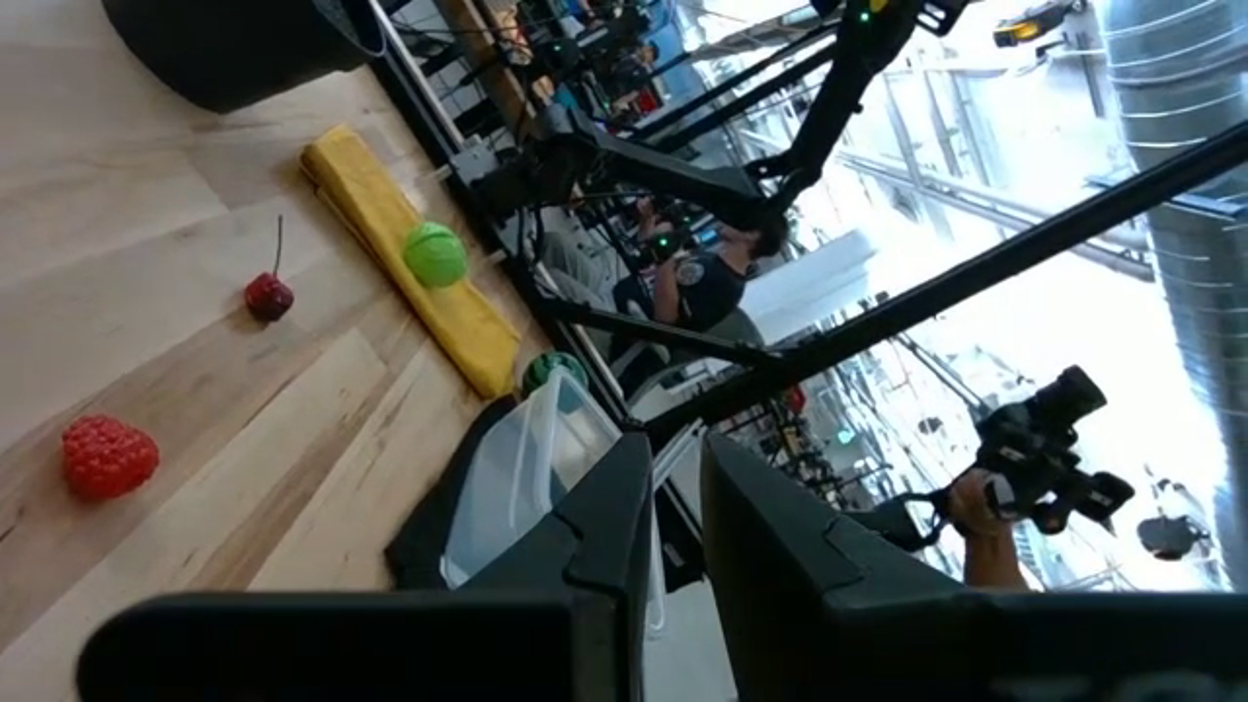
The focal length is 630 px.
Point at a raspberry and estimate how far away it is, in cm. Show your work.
Location: (110, 449)
Edge pixels: (111, 418), (111, 498)
Apparent size = 498 - 418 = 80 px
Physical size ~ 2.6 cm
Depth = focal length * physical size / apparent size = 630 * 2.6 / 80 = 20.5 cm
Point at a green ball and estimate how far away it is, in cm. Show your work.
Location: (435, 256)
Edge pixels: (416, 228), (453, 281)
Apparent size = sqrt((453 - 416)**2 + (281 - 228)**2) = 65 px
Physical size ~ 4.9 cm
Depth = focal length * physical size / apparent size = 630 * 4.9 / 65 = 47.5 cm
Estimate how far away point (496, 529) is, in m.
0.364
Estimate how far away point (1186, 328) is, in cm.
259.2
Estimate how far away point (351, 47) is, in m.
0.348
